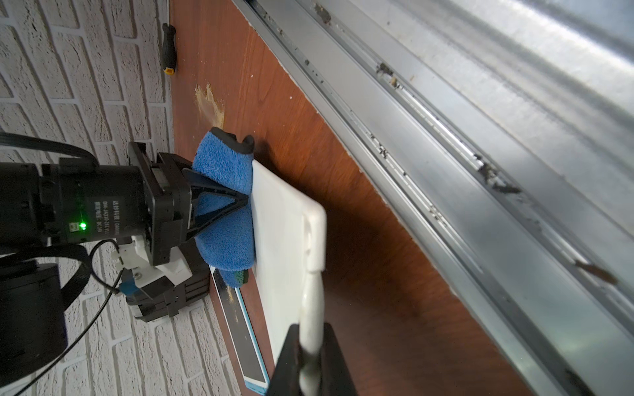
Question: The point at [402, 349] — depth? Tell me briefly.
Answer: I'd say 14.5 cm.

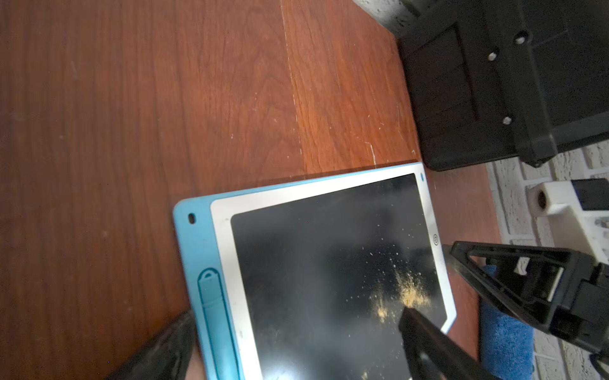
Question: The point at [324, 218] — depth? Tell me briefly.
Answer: I'd say 15.4 cm.

